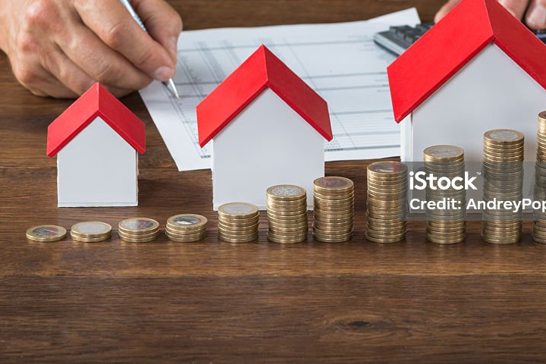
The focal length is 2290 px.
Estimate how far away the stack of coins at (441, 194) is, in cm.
133.5
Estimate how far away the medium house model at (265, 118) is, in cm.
136.7
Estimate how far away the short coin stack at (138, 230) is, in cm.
134.0
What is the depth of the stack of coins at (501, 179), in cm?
133.2
